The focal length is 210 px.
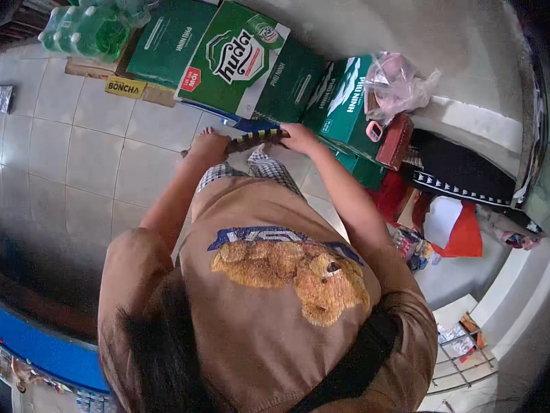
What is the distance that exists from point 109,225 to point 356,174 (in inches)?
58.04

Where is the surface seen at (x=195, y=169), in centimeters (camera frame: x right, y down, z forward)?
(-14.8, -6.8, 36.8)

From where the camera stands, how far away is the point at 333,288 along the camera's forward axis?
181mm

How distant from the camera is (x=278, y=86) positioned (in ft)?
2.537

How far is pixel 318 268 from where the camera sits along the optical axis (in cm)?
20.0

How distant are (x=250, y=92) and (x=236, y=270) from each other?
0.550m

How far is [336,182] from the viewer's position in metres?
0.426

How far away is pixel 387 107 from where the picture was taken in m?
0.545

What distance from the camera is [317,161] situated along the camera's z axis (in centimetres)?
47.2

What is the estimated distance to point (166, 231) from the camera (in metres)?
0.290

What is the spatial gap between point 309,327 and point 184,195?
0.297 meters

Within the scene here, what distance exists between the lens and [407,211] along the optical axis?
0.871 metres

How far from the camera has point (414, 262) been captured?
2120mm

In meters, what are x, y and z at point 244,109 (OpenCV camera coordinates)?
(-0.089, -0.291, 0.583)

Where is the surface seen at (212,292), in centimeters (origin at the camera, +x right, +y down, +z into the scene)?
(-5.4, 7.6, 16.9)
